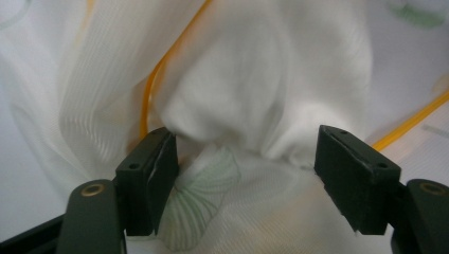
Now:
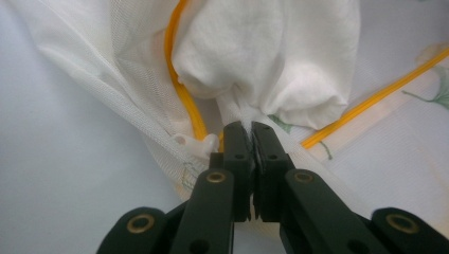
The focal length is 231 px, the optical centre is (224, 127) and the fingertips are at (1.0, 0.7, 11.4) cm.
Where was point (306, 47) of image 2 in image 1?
[311, 88]
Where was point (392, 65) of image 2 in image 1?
[407, 98]
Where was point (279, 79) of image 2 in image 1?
[279, 122]
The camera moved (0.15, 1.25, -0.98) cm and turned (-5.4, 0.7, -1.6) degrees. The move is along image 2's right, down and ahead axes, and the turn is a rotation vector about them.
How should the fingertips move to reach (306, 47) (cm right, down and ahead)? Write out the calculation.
Match in image 1: (311, 88)
Lens distortion: small
Without the rotation = (311, 88) rotated by (5.4, -0.7, 1.6) degrees = (311, 68)
Disparity in y = 68 − 47 = 21 px
Pixels from centre = 68 − 127 = -59 px
Depth = (focal length × move down − pixels from centre × move ahead) ÷ disparity = (231 × 1.25 − (-59) × (-0.98)) ÷ 21 = (288.75 − 57.82) ÷ 21 = 230.93 ÷ 21 = 11.0 cm
Right of the camera = (x − centre x) × depth ÷ focal length = (306 − 224) × 11.0 ÷ 231 = 3.9 cm
Down from the camera = (y − centre y) × depth ÷ focal length = (47 − 127) × 11.0 ÷ 231 = -3.8 cm
From the fingertips = (right, down, depth) − fingertips = (3.9, -3.8, 11.0) − (1.0, 0.7, 11.4) = (2.9, -4.5, -0.4) cm
Would closing now pinch that exact spot? no
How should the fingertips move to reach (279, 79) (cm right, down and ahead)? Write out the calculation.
Match in image 1: (279, 122)
Lens distortion: small
Without the rotation = (279, 122) rotated by (5.4, -0.7, 1.6) degrees = (277, 102)
Disparity in y = 102 − 79 = 23 px
Pixels from centre = 102 − 127 = -25 px
Depth = (focal length × move down − pixels from centre × move ahead) ÷ disparity = (231 × 1.25 − (-25) × (-0.98)) ÷ 23 = (288.75 − 24.5) ÷ 23 = 264.25 ÷ 23 = 11.5 cm
Right of the camera = (x − centre x) × depth ÷ focal length = (279 − 224) × 11.5 ÷ 231 = 2.7 cm
Down from the camera = (y − centre y) × depth ÷ focal length = (79 − 127) × 11.5 ÷ 231 = -2.4 cm
From the fingertips = (right, down, depth) − fingertips = (2.7, -2.4, 11.5) − (1.0, 0.7, 11.4) = (1.7, -3.1, 0.1) cm
Would closing now pinch that exact spot? no
